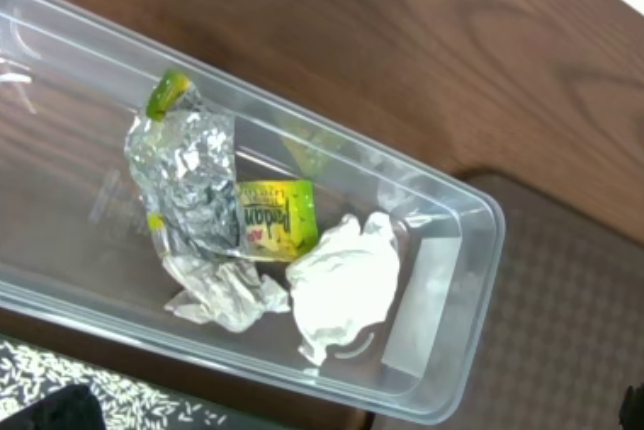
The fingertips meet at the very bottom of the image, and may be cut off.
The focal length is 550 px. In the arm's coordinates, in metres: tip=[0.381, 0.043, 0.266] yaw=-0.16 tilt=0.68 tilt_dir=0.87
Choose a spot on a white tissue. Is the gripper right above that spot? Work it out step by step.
White tissue: at (342, 277)
Going straight down, the gripper lands at: (190, 318)
Gap right in the image ≈ 0.090 m
Gap up in the image ≈ 0.025 m
Image right, in the arm's axes = (cos(yaw), sin(yaw)) = (cos(-0.16), sin(-0.16)) = (0.987, -0.159)
Image up, in the arm's axes = (-sin(yaw), cos(yaw)) = (0.159, 0.987)
Move = gap right × image right + gap up × image up = 0.090 × (0.987, -0.159) + 0.025 × (0.159, 0.987) = (0.093, 0.010) m
Goal = tip + move = (0.381, 0.043) + (0.093, 0.010) = (0.474, 0.053) m
Distance to move = √(0.093² + 0.010²) = 0.094 m
Lined up (within 0.02 m)? 0.094 ≥ 0.02, so no
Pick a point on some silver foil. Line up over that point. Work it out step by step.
Silver foil: at (179, 148)
Going straight down, the gripper lands at: (190, 318)
Gap right in the image ≈ -0.016 m
Gap up in the image ≈ 0.088 m
Image right, in the arm's axes = (cos(yaw), sin(yaw)) = (cos(-0.16), sin(-0.16)) = (0.987, -0.159)
Image up, in the arm's axes = (-sin(yaw), cos(yaw)) = (0.159, 0.987)
Move = gap right × image right + gap up × image up = -0.016 × (0.987, -0.159) + 0.088 × (0.159, 0.987) = (-0.002, 0.089) m
Goal = tip + move = (0.381, 0.043) + (-0.002, 0.089) = (0.379, 0.132) m
Distance to move = √((-0.002)² + 0.089²) = 0.089 m
Lined up before the move (within 0.02 m)? 0.089 ≥ 0.02, so no
